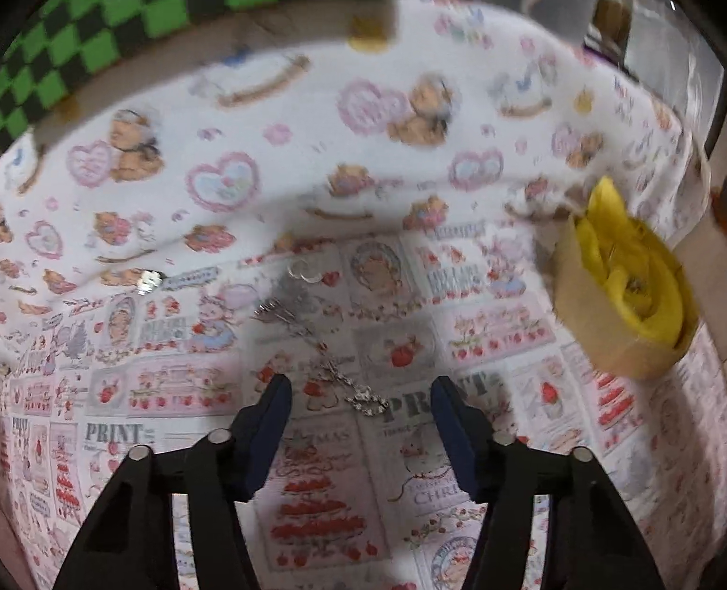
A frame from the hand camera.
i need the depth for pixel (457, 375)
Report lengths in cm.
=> 13.1
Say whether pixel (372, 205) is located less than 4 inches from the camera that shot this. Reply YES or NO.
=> NO
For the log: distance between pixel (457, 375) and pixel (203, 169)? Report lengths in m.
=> 0.153
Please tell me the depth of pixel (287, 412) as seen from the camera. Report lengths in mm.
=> 106
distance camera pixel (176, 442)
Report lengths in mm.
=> 106
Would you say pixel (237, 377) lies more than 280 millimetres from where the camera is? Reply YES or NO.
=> NO
